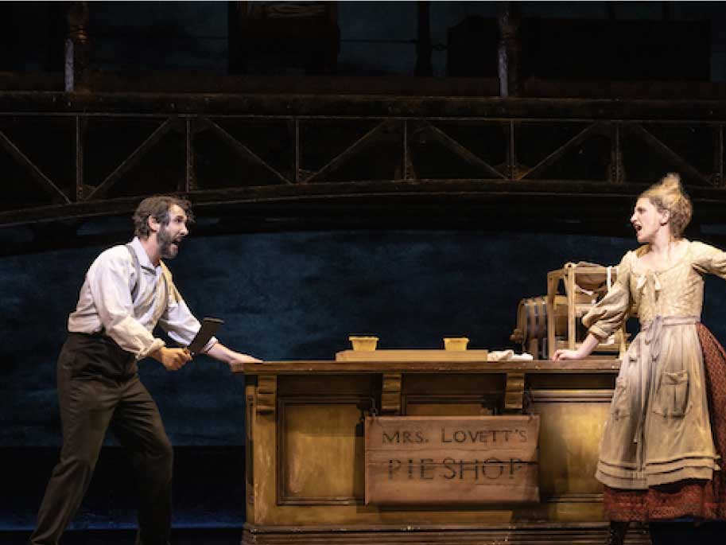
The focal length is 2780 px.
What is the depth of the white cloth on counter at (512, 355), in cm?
1225.0
